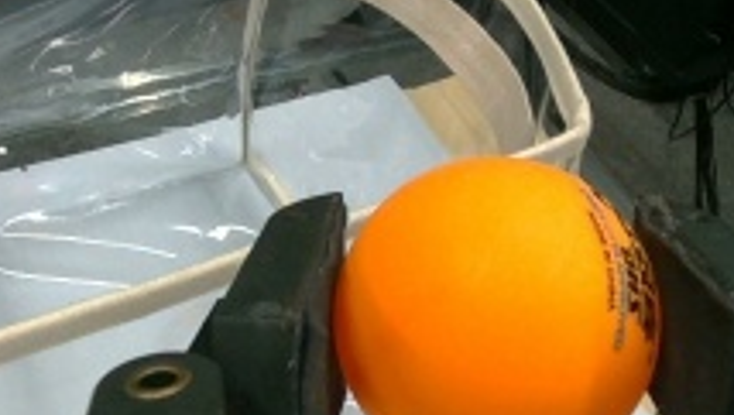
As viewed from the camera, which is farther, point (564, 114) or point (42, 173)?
point (42, 173)

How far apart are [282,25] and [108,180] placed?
0.443 feet

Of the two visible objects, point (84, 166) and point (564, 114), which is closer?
point (564, 114)

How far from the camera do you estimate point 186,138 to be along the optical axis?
0.464 metres

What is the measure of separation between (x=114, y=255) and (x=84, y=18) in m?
0.145

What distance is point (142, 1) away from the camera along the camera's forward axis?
12.25 inches

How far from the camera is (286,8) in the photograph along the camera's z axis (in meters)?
0.381

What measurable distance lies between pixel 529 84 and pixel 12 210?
0.288 m

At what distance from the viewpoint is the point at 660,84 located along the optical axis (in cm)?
156.9

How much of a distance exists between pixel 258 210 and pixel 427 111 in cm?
15.7

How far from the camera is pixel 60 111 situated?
0.383m

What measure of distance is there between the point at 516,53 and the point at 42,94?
0.218 meters

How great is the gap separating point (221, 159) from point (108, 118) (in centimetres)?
7.0

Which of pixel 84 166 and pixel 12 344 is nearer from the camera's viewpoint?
pixel 12 344

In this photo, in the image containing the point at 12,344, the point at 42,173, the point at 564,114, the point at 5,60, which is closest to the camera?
the point at 12,344

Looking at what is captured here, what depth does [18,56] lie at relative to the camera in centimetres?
31.3

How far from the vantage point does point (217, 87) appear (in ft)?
1.409

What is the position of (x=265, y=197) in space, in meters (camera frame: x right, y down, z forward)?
(-0.059, -0.006, 0.450)

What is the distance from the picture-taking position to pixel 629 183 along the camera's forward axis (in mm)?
1430

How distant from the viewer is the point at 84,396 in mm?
360

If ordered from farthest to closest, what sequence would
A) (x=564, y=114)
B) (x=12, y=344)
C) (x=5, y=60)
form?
(x=5, y=60), (x=564, y=114), (x=12, y=344)

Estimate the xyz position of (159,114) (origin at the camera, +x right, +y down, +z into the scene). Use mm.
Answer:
(-118, -53, 439)

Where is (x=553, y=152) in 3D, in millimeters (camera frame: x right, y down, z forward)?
(55, -16, 215)
